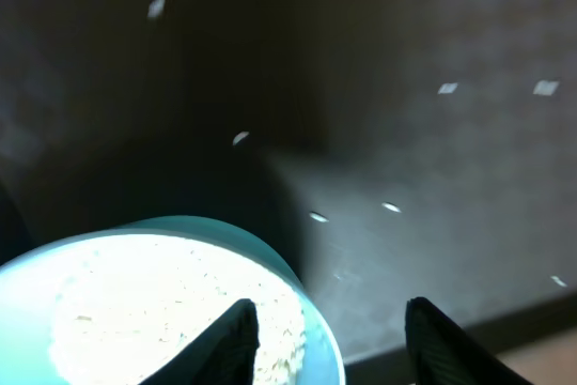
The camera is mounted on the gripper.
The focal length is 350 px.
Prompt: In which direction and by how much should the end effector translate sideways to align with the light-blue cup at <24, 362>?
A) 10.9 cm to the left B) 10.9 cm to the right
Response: A) 10.9 cm to the left

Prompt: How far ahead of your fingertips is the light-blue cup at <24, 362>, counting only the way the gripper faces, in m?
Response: 0.013 m.

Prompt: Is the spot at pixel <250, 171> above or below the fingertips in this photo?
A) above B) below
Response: A) above

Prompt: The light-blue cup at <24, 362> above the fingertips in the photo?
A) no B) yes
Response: A) no

